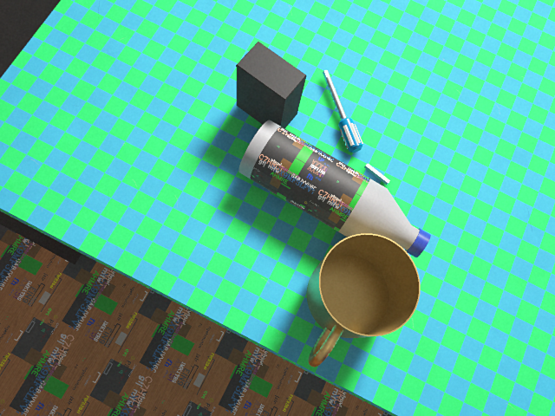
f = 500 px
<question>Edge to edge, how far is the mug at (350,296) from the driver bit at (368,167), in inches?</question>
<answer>3.7</answer>
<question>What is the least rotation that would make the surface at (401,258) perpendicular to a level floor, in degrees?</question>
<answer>1</answer>
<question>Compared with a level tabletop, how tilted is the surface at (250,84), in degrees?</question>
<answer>90</answer>
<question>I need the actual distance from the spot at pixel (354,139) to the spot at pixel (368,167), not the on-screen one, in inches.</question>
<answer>1.5</answer>
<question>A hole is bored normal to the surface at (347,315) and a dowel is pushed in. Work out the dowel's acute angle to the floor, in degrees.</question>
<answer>90</answer>
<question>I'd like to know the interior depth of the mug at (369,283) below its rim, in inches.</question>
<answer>3.7</answer>
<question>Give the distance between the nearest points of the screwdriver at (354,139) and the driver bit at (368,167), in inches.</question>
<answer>0.7</answer>
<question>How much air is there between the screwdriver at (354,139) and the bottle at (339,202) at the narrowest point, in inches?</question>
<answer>1.4</answer>
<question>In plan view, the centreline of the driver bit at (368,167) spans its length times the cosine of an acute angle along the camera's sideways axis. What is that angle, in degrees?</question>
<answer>39</answer>
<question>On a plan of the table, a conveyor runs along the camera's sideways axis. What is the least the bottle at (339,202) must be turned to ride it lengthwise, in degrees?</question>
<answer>31</answer>
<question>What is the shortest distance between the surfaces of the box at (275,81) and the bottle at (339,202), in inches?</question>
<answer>0.2</answer>
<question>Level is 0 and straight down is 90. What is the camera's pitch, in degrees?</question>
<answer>73</answer>
